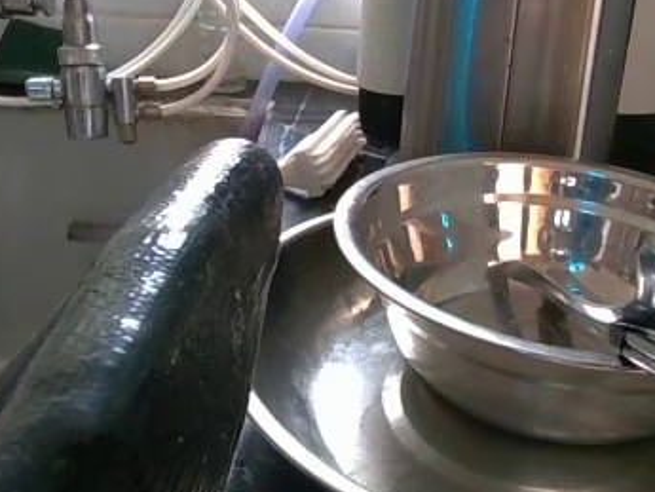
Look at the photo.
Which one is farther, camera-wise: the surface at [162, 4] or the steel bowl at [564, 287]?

I think the surface at [162, 4].

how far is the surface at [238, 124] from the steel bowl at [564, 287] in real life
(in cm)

I'd say 34.4 cm.

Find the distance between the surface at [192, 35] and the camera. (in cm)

I'd estimate 57.6 cm.

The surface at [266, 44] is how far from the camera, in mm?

I'd estimate 533 mm.

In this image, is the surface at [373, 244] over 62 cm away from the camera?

No.

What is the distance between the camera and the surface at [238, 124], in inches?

It's 21.7 in away.

